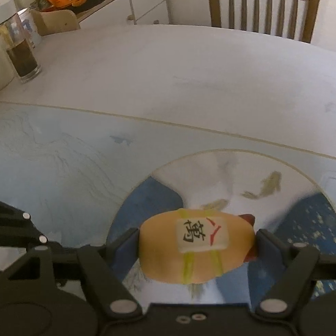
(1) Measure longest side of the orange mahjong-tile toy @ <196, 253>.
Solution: I'd guess 62 mm.
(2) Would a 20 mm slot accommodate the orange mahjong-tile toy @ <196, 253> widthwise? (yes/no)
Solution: no
